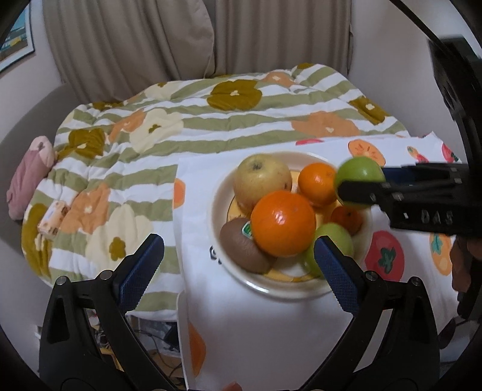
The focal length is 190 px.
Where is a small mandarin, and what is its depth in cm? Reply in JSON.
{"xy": [346, 219], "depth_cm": 17.8}
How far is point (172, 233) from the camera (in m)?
0.444
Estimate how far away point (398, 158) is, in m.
0.281
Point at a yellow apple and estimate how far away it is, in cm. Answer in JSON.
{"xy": [262, 180], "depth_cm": 18.9}
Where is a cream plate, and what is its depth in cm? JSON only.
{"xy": [223, 192], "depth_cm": 22.9}
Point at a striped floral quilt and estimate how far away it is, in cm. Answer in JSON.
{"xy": [180, 129], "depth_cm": 66.5}
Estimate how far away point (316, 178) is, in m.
0.201
